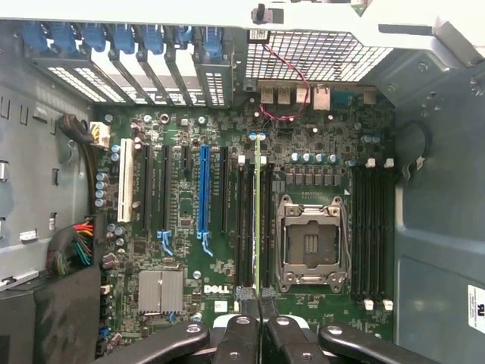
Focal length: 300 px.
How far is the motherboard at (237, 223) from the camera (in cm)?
32.1
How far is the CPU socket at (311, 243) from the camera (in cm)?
31.5
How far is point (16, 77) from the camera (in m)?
0.207
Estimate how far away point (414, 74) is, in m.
0.229
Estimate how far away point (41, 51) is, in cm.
21.4
